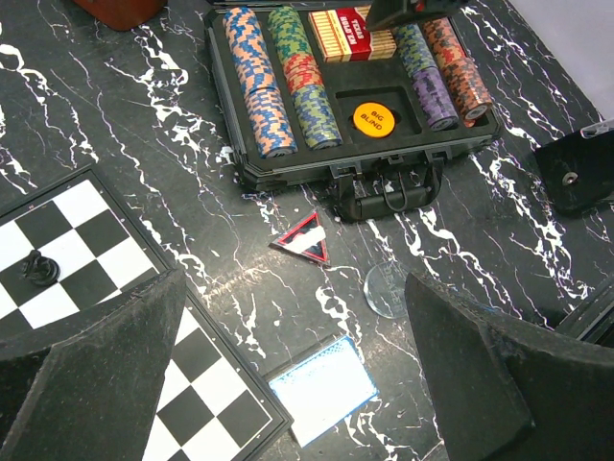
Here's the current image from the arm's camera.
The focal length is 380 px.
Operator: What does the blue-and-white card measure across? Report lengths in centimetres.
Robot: 8.4 cm
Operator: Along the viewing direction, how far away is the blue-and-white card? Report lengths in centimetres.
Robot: 35.6 cm
